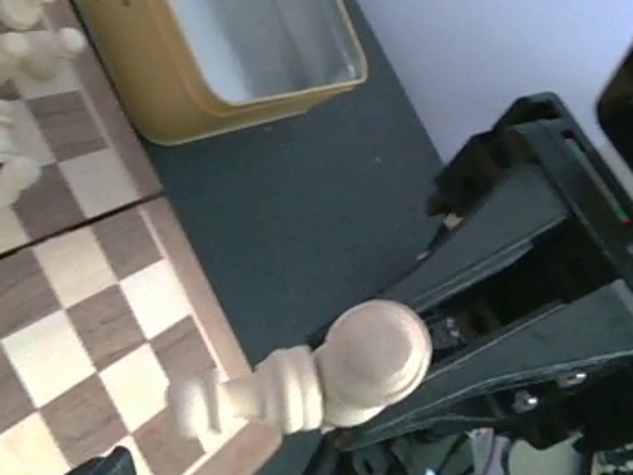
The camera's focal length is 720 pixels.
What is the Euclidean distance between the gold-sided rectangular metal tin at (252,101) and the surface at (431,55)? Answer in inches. ~14.6 inches
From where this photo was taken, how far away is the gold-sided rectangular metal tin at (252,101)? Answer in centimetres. ~39.8 centimetres
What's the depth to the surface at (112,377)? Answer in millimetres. ~315 millimetres
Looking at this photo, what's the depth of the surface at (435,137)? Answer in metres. ~0.757 metres
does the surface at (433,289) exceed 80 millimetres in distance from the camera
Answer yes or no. yes
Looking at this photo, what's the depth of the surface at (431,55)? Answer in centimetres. ~71.7 centimetres
